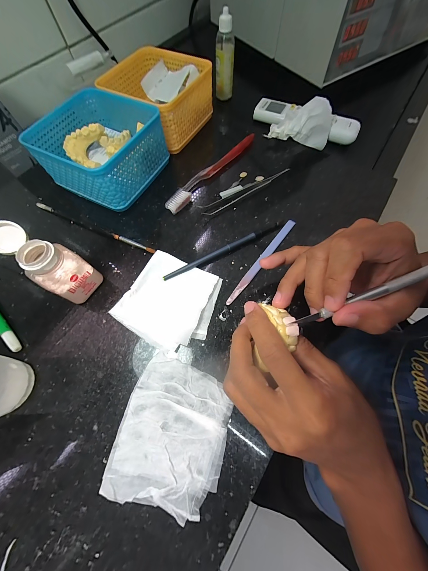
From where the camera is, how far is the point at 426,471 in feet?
0.641

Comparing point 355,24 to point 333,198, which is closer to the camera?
point 333,198

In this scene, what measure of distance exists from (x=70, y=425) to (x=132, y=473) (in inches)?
2.71

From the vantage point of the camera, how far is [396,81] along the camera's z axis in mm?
478

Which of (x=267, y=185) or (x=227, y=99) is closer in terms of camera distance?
(x=267, y=185)

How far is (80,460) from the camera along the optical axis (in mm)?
168

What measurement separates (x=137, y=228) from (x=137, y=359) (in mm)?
160

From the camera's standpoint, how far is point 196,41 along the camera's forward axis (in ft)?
1.768

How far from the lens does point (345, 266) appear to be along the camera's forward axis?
0.422 ft

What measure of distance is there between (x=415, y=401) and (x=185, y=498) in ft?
0.852

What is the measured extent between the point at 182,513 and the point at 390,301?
0.727 ft

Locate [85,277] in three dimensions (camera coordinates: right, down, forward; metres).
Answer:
(-0.131, -0.008, 0.204)

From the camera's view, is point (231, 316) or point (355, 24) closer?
point (231, 316)

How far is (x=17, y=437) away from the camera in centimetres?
17.6

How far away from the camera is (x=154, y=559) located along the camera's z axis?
0.145 m

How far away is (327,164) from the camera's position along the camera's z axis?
1.012 ft

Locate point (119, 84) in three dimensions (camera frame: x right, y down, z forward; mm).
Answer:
(-145, -309, 309)

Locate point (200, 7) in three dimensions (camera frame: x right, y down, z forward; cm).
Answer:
(-3.3, -68.9, 49.7)

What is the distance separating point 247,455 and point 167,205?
28.0 cm

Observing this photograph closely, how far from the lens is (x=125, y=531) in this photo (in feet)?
0.498

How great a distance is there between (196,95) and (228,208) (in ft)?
0.582

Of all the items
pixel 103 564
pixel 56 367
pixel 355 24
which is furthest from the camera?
pixel 355 24

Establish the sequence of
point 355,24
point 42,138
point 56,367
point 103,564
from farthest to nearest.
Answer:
point 355,24 > point 42,138 > point 56,367 > point 103,564
